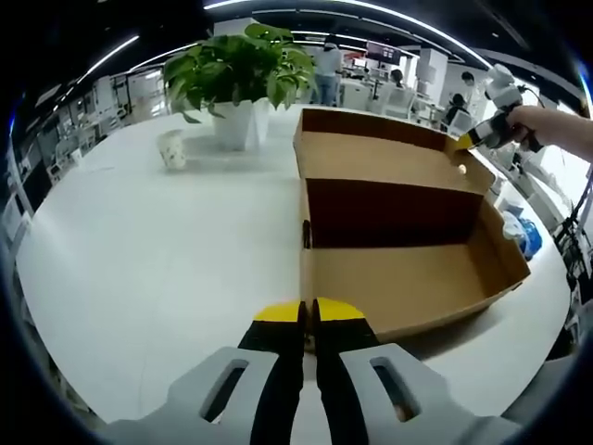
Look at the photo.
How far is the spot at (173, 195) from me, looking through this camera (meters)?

About 0.313 meters

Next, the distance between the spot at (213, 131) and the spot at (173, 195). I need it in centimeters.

About 35.1 centimeters

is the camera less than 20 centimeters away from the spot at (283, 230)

No

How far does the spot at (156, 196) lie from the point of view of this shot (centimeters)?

About 31.0 centimeters

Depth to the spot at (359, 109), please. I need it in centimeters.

About 274.7 centimeters

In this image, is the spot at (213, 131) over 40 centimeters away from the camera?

Yes

